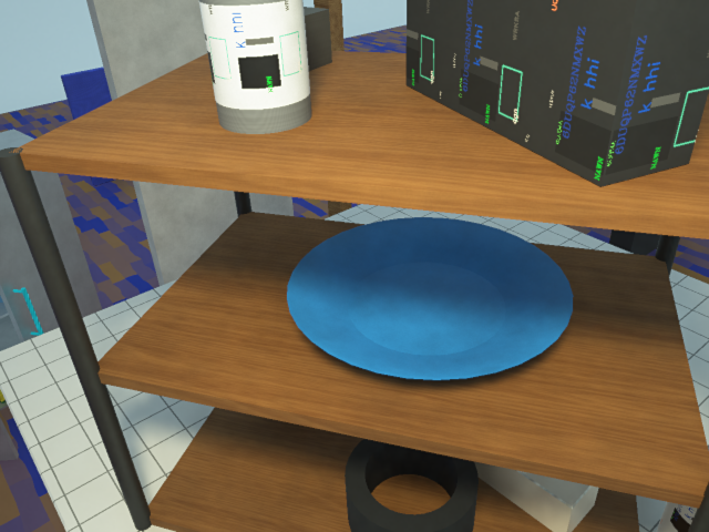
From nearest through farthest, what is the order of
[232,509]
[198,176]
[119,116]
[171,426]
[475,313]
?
[198,176] → [119,116] → [475,313] → [232,509] → [171,426]

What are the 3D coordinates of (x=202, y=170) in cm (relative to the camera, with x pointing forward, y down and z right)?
(31.8, -5.0, -8.0)

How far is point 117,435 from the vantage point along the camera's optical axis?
1.549ft

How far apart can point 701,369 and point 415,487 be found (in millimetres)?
362

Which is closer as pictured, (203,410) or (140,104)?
(140,104)

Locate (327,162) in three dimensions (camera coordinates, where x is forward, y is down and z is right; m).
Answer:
(0.320, -0.055, -0.014)

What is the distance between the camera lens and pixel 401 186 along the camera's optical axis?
0.291 m

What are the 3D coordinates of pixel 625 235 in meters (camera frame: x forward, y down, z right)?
(2.157, -0.108, 0.962)

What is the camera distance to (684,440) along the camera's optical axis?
0.367 meters

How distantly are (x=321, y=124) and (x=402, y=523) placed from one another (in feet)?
0.990

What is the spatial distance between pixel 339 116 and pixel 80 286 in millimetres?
1576

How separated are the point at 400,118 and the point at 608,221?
0.153 metres

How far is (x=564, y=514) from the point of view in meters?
0.483

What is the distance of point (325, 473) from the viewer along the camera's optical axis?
1.843 feet

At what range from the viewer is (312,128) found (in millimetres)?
365

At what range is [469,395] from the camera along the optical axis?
0.406 m

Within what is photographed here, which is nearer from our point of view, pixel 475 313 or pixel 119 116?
pixel 119 116

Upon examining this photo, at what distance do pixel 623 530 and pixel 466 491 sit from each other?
0.457 feet

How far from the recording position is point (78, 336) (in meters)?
0.417

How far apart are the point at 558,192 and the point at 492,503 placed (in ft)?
1.138

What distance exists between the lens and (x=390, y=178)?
0.981 ft

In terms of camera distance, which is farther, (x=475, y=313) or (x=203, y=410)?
(x=203, y=410)

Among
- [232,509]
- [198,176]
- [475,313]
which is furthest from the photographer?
[232,509]
